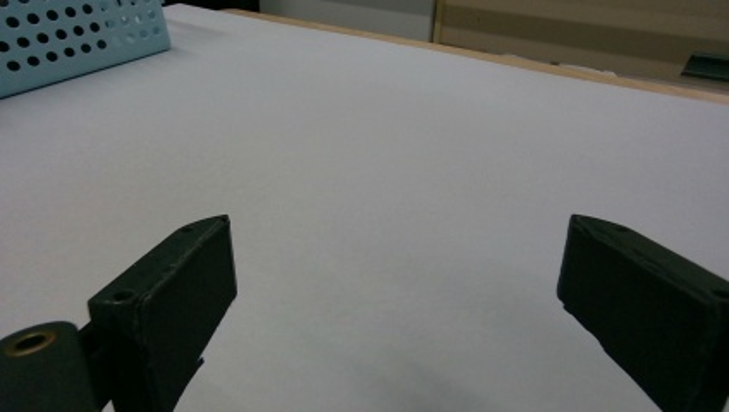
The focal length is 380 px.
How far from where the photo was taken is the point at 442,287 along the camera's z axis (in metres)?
0.166

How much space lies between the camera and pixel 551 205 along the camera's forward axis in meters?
0.210

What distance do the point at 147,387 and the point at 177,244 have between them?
2.8cm

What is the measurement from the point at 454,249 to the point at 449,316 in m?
0.039

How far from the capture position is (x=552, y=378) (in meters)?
0.134

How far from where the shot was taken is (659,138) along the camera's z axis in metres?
0.269

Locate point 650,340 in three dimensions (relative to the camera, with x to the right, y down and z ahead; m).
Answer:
(0.054, 0.026, 0.070)

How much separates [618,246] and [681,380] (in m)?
0.026

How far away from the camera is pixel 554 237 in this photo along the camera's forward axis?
19.0 cm

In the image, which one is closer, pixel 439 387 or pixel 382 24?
pixel 439 387

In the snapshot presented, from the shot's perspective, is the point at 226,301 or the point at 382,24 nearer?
the point at 226,301

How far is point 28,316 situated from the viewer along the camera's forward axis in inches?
6.05

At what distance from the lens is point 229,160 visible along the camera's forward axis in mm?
245

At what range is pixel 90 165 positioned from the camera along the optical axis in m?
0.240

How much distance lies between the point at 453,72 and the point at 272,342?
31.5 centimetres

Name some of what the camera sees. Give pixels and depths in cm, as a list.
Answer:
- basket (76, 35): 34.3 cm

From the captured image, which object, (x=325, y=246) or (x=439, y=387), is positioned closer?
(x=439, y=387)

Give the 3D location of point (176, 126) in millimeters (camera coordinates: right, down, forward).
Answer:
(-143, -61, 283)
